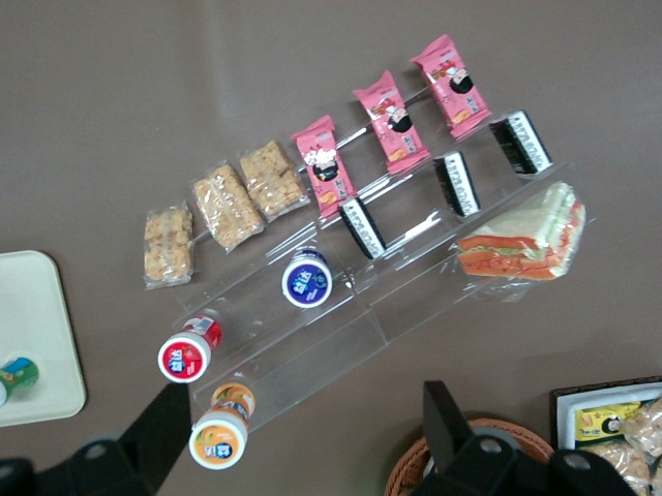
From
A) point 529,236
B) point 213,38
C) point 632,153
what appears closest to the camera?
point 529,236

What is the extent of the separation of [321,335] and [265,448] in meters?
0.215

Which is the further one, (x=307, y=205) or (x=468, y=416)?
(x=468, y=416)

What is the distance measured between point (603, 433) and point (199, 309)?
0.665 meters

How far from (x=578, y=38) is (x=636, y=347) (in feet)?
1.620

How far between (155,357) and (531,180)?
590mm

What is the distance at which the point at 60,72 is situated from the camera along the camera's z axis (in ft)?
1.829

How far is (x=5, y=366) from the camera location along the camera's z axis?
1.917 feet

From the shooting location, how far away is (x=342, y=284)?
0.611 m

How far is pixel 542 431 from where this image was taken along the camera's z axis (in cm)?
66.2

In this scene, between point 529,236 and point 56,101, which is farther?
point 56,101

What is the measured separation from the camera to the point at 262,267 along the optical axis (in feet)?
1.975

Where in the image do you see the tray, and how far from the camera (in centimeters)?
[36, 319], 60.3 centimeters

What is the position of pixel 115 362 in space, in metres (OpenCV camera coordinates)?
(-0.344, 0.178, 0.618)

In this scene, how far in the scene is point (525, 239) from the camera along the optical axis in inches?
14.24

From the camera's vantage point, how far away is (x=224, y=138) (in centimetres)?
57.7

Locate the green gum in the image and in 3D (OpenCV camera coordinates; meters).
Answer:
(13,375), at (-0.467, 0.185, 0.574)

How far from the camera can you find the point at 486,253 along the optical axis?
0.416 m

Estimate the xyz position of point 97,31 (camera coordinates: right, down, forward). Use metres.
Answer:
(-0.333, -0.304, 0.552)
